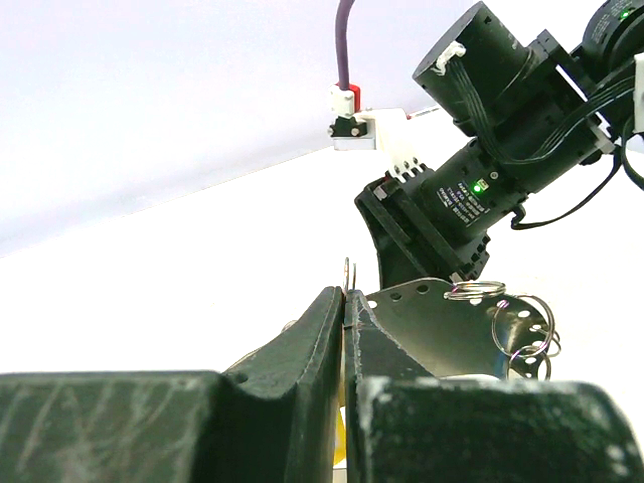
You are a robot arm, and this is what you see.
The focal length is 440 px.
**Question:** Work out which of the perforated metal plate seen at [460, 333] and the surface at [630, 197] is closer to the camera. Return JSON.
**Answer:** {"value": "perforated metal plate seen at [460, 333]"}

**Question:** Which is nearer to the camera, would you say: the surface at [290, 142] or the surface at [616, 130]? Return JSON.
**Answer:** {"value": "surface at [616, 130]"}

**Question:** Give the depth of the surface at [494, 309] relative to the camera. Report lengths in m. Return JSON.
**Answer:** {"value_m": 0.146}

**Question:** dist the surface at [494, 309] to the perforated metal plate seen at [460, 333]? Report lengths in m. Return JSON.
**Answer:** {"value_m": 0.015}

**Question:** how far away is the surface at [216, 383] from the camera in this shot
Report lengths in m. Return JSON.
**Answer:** {"value_m": 0.039}

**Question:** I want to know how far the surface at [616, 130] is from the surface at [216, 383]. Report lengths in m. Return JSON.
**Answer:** {"value_m": 0.261}

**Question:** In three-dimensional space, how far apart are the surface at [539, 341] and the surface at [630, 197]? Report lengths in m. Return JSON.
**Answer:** {"value_m": 0.517}

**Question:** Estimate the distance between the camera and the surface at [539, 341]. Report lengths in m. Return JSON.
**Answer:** {"value_m": 0.145}

